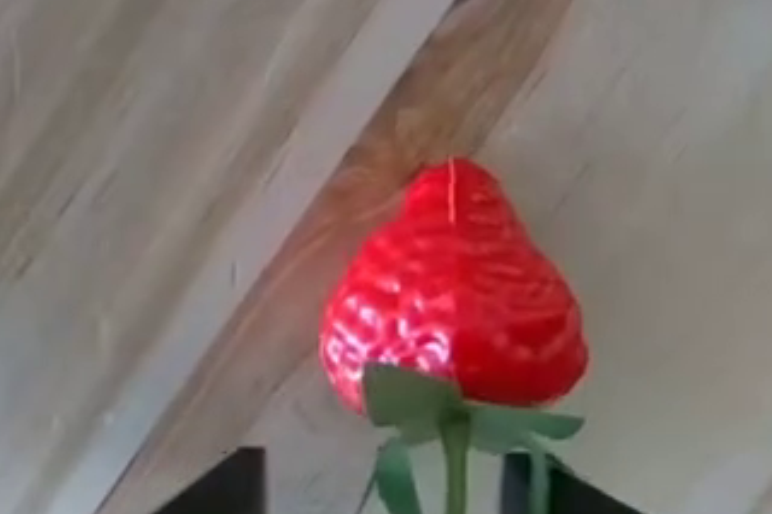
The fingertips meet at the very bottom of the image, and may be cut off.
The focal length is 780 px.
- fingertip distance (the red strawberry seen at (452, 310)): 3.5cm.
